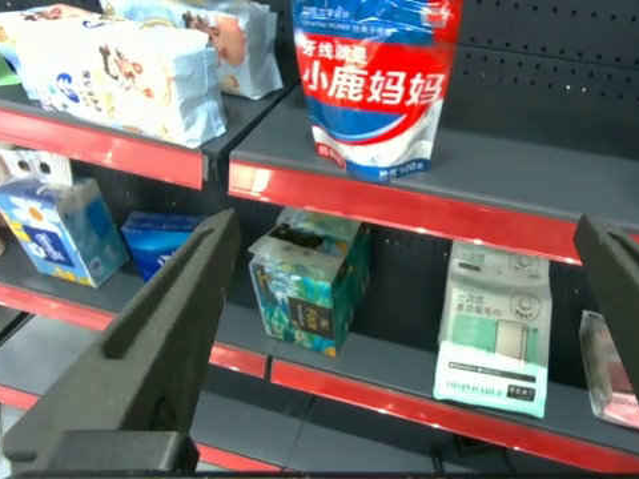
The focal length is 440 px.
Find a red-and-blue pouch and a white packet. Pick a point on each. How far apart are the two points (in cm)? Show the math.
Red-and-blue pouch: at (377, 80), depth ≈ 38.6 cm
White packet: at (497, 326), depth ≈ 69.2 cm
Difference in the image plane ≈ 32.8 cm
Depth difference = 69.2 - 38.6 = 30.6 cm
Distance = √(difference in the image plane² + depth difference²) = √(32.8² + 30.6²) = 44.9 cm
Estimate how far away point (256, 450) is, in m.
0.93
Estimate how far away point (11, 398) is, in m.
1.07
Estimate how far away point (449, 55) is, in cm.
37.3
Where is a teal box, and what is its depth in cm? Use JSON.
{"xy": [306, 278], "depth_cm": 61.2}
